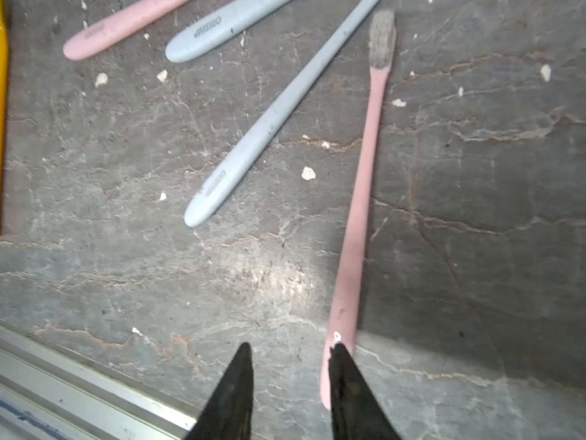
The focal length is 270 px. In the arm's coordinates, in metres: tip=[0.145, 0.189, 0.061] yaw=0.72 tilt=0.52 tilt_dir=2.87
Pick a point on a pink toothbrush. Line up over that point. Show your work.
Pink toothbrush: at (342, 317)
Spot straight below the gripper: (327, 297)
Error right in the image ≈ 0.010 m
Error up in the image ≈ -0.009 m
Image right, in the arm's axes = (cos(yaw), sin(yaw)) = (cos(0.72), sin(0.72)) = (0.752, 0.659)
Image up, in the arm's axes = (-sin(yaw), cos(yaw)) = (-0.659, 0.752)
Move = error right × image right + error up × image up = 0.010 × (0.752, 0.659) + (-0.009) × (-0.659, 0.752) = (0.013, 0.000) m
New position = tip + move = (0.145, 0.189) + (0.013, 0.000) = (0.158, 0.189) m
Distance to move = √(0.013² + 0.000²) = 0.013 m
Lined up already (within 0.02 m)? 0.013 < 0.02, so yes
